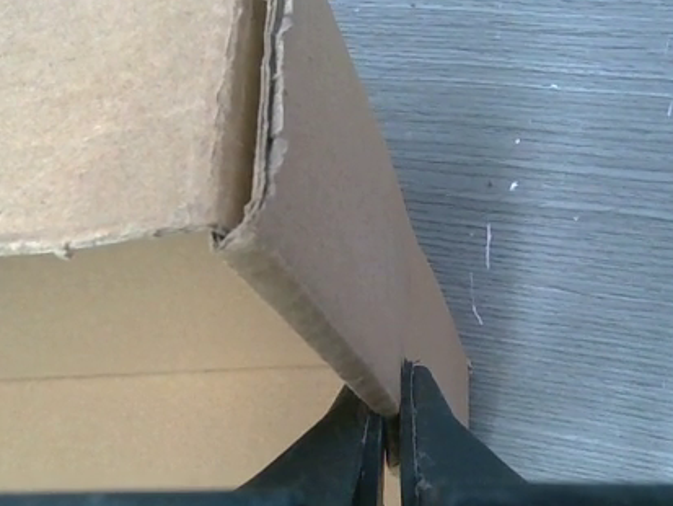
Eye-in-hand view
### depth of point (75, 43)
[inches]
About 3.6 in.

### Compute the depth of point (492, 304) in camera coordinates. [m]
About 0.237 m.

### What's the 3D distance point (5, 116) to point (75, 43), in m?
About 0.013 m.

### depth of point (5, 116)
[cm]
About 8.7 cm.

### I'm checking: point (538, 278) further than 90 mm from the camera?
Yes.

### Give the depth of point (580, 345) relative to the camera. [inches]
About 8.8 in.

